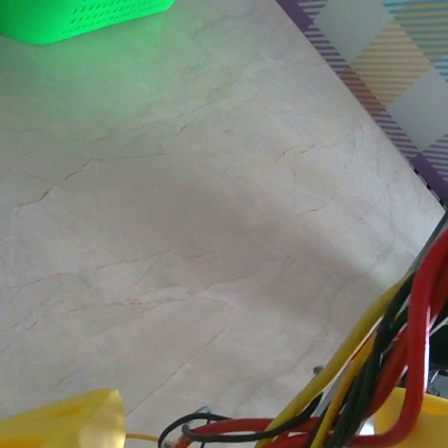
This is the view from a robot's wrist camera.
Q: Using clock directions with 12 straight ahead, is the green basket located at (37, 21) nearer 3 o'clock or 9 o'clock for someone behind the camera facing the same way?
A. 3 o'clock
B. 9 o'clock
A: B
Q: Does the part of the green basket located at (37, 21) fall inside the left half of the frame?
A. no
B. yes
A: B
